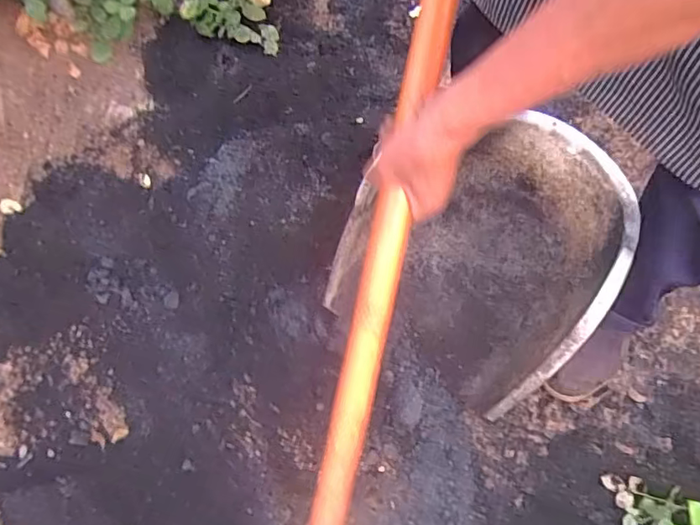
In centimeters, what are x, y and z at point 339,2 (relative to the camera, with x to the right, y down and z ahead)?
(-2.1, -51.8, 107.9)

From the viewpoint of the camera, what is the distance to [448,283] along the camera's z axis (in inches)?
35.22

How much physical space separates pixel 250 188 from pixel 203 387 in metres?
0.322

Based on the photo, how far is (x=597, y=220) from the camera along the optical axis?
33.31 inches

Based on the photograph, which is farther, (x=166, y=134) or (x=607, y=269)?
(x=166, y=134)

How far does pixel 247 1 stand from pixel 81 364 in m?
0.713

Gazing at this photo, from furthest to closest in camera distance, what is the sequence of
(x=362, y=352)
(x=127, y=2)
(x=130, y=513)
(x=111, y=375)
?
(x=127, y=2) → (x=111, y=375) → (x=130, y=513) → (x=362, y=352)

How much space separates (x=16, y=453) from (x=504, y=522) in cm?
70.9

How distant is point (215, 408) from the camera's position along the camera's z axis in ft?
2.655

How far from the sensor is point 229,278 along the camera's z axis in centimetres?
86.9

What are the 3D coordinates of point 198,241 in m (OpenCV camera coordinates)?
(-0.244, -0.035, 0.874)

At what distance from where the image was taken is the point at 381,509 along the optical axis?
0.781 meters

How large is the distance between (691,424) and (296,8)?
101.7cm

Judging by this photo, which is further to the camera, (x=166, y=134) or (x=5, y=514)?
(x=166, y=134)

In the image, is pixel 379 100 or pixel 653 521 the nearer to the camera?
pixel 653 521

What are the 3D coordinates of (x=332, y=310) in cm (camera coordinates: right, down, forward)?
(-2.7, 7.5, 83.7)

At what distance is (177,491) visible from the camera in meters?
0.764

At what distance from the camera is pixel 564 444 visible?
0.805m

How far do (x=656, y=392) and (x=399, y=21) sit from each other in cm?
79.7

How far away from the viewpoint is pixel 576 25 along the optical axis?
0.354m

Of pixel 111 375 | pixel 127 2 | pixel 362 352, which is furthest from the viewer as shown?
pixel 127 2

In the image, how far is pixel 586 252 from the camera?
859mm

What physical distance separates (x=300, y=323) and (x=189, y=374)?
18.7 cm
